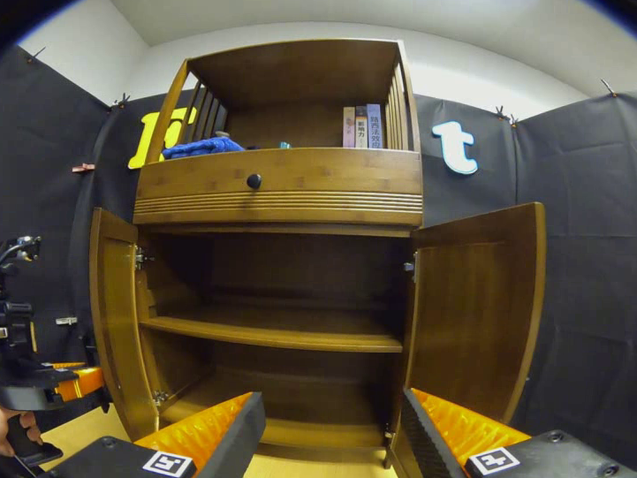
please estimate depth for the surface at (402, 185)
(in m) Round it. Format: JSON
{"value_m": 0.45}

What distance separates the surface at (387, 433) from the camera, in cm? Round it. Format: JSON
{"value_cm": 42}

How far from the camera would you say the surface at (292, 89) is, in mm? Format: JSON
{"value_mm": 774}

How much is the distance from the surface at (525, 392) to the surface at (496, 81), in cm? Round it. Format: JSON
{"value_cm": 172}

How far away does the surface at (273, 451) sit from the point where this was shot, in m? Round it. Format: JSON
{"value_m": 0.50}

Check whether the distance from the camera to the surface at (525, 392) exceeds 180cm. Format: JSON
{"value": false}

